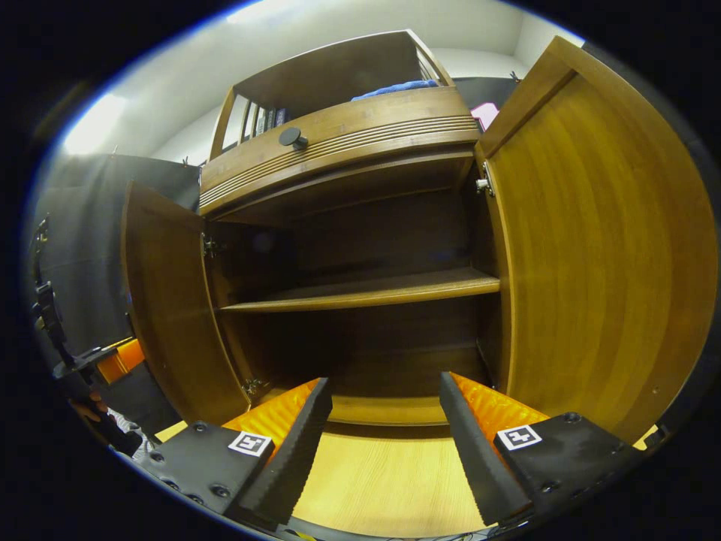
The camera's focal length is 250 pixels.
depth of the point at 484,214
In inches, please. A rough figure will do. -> 13 in
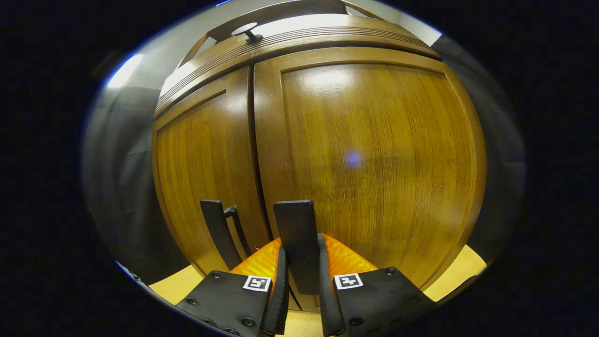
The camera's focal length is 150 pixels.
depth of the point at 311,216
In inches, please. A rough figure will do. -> 4 in
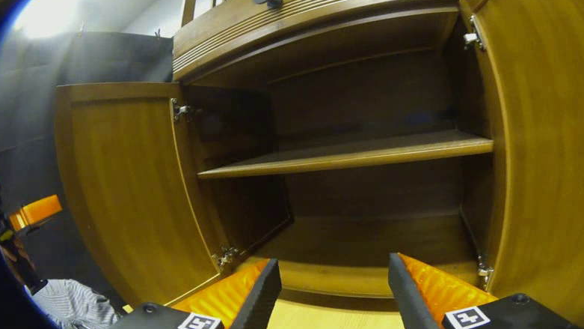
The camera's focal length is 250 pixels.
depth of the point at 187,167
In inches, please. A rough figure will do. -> 19 in
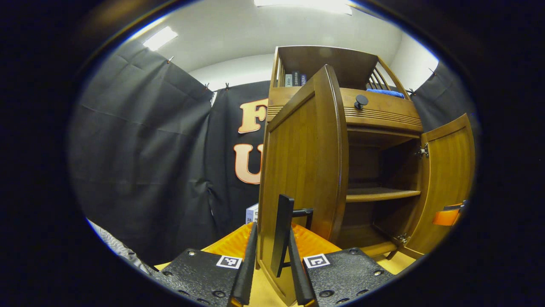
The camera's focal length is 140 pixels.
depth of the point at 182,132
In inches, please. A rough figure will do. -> 31 in
